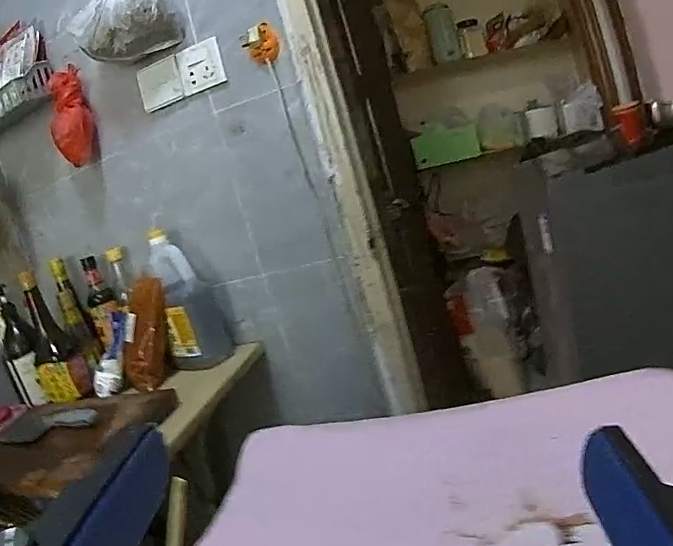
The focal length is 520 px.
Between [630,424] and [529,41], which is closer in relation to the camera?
[630,424]

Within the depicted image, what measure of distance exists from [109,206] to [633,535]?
3.371ft

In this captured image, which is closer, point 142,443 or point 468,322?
point 142,443

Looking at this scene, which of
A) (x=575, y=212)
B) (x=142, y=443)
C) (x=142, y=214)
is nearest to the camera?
(x=142, y=443)

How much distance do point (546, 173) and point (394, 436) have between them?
83.0 centimetres

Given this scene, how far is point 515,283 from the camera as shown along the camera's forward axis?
178.0cm

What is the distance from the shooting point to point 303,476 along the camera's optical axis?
1.618ft

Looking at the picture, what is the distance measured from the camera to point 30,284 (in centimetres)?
83.4

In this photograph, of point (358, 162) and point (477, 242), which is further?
point (477, 242)

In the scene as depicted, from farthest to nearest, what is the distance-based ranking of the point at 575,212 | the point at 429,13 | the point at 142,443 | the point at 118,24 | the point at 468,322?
the point at 429,13 → the point at 468,322 → the point at 575,212 → the point at 118,24 → the point at 142,443

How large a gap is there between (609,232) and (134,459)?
1195 mm

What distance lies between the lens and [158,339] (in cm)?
86.4

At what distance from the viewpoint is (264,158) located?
859 millimetres

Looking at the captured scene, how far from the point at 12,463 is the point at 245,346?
1.550ft

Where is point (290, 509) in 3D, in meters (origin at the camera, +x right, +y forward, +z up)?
(-0.045, 0.451, -0.220)

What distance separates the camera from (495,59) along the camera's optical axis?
6.338 ft

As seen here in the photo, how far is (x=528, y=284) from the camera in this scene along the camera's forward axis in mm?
1740

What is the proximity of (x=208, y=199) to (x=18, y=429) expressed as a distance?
534 mm

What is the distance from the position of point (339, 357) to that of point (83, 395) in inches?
19.08

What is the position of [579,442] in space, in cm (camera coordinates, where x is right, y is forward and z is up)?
(21.8, 41.7, -15.3)

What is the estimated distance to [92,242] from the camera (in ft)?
3.24

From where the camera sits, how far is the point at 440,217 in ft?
6.29

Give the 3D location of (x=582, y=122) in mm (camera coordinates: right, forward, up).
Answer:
(916, 1747, 574)
